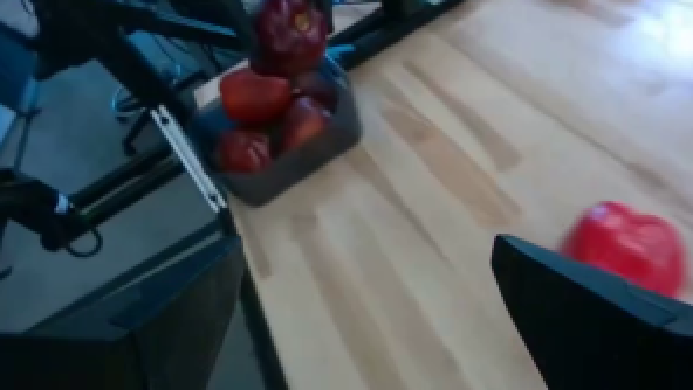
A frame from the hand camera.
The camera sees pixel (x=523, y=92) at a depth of 17 inches.
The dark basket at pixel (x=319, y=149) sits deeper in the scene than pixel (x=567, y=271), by 15 inches.
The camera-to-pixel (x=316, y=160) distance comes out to 18 inches.
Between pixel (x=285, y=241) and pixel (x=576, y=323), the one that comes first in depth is pixel (x=576, y=323).
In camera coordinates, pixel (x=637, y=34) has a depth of 17 inches.
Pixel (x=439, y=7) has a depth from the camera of 22 inches.
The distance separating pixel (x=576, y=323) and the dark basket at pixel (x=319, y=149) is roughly 15 inches.
